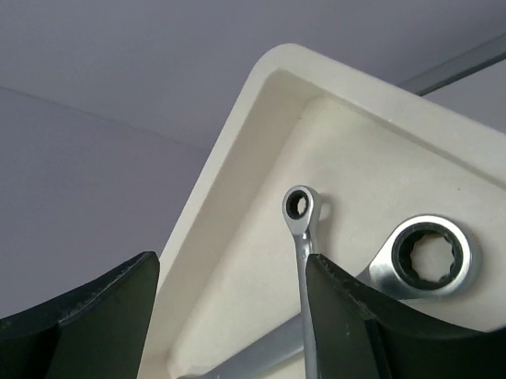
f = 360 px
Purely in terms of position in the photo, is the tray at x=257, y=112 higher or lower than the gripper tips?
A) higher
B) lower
A
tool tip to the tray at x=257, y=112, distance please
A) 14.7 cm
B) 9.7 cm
B
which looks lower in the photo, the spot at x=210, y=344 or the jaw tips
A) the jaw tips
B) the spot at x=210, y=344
B
